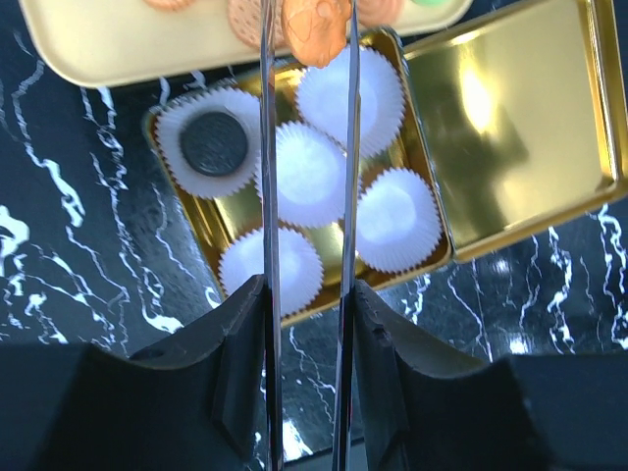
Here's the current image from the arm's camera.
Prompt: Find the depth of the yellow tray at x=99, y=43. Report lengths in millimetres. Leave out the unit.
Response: 264

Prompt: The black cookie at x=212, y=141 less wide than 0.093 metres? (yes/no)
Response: Yes

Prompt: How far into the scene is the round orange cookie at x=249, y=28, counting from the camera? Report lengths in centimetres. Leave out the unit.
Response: 26.1

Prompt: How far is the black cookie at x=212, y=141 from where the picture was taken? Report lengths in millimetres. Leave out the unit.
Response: 270

